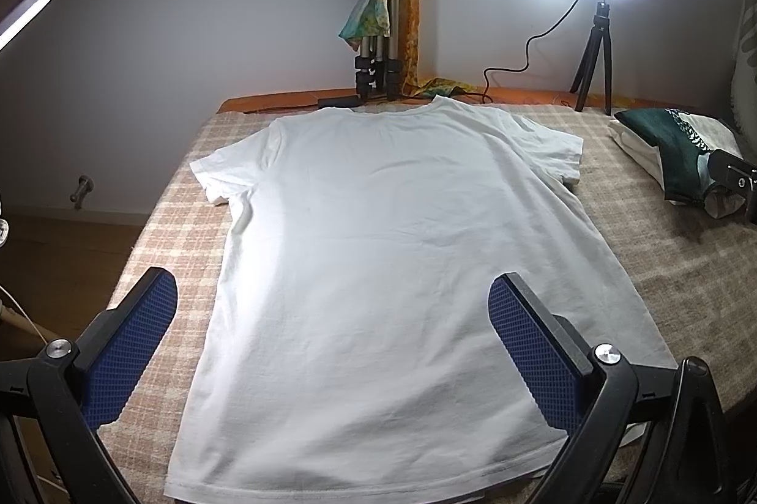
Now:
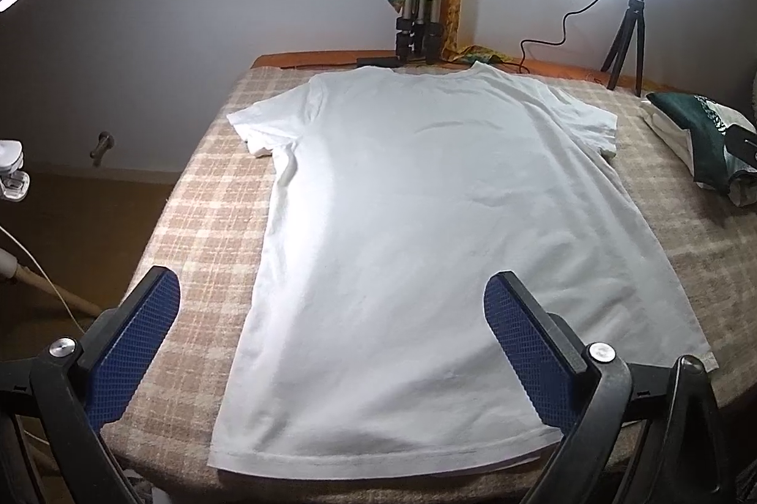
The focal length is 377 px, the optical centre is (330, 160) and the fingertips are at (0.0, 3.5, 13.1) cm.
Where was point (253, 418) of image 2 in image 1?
[203, 454]
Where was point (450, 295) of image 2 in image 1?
[394, 339]
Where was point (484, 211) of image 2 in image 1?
[435, 251]
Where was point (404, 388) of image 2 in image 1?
[342, 430]
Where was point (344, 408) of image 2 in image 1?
[285, 447]
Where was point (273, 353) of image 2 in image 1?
[221, 395]
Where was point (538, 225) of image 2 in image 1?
[491, 261]
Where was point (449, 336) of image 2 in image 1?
[390, 380]
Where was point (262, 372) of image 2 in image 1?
[211, 412]
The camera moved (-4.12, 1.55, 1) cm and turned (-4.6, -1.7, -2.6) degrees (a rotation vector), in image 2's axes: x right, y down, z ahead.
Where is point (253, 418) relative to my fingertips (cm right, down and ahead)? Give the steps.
Same point in image 1: (203, 454)
Lens distortion: too large to triangulate
Depth ≈ 19.8 cm
Right of the camera ≈ -4.9 cm
Down from the camera ≈ 16.6 cm
Offset = (right, down, depth) - fingertips = (-4.9, 16.6, 19.8) - (0.0, 3.5, 13.1) = (-4.9, 13.1, 6.7) cm
Between the fingers? no
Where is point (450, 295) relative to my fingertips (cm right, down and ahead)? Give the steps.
Same point in image 1: (394, 339)
Lens distortion: too large to triangulate
Depth ≈ 26.8 cm
Right of the camera ≈ 9.3 cm
Down from the camera ≈ 10.4 cm
Offset = (right, down, depth) - fingertips = (9.3, 10.4, 26.8) - (0.0, 3.5, 13.1) = (9.3, 6.9, 13.7) cm
Between the fingers? no
